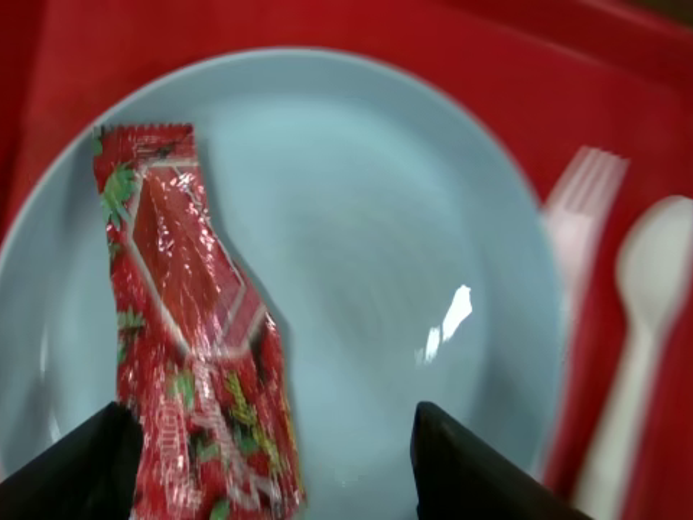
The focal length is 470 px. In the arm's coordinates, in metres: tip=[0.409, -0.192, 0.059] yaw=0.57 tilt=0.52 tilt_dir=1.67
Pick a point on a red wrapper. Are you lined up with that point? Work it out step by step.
Red wrapper: pixel (199, 387)
Going straight down, the gripper lands at: (236, 375)
Gap right in the image ≈ -0.011 m
Gap up in the image ≈ -0.002 m
Image right, in the arm's axes = (cos(yaw), sin(yaw)) = (cos(0.57), sin(0.57)) = (0.842, 0.540)
Image up, in the arm's axes = (-sin(yaw), cos(yaw)) = (-0.540, 0.842)
Move = gap right × image right + gap up × image up = -0.011 × (0.842, 0.540) + (-0.002) × (-0.540, 0.842) = (-0.008, -0.008) m
New position = tip + move = (0.409, -0.192) + (-0.008, -0.008) = (0.401, -0.200) m
Distance to move = √((-0.008)² + (-0.008)²) = 0.011 m
Lined up (within 0.02 m)? 0.011 < 0.02, so yes
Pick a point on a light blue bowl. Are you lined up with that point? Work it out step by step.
Light blue bowl: pixel (377, 217)
Going straight down, the gripper lands at: (236, 375)
Gap right in the image ≈ 0.053 m
Gap up in the image ≈ 0.051 m
Image right, in the arm's axes = (cos(yaw), sin(yaw)) = (cos(0.57), sin(0.57)) = (0.842, 0.540)
Image up, in the arm's axes = (-sin(yaw), cos(yaw)) = (-0.540, 0.842)
Move = gap right × image right + gap up × image up = 0.053 × (0.842, 0.540) + 0.051 × (-0.540, 0.842) = (0.017, 0.072) m
New position = tip + move = (0.409, -0.192) + (0.017, 0.072) = (0.426, -0.120) m
Distance to move = √(0.017² + 0.072²) = 0.074 m
Lined up (within 0.02 m)? 0.074 ≥ 0.02, so no
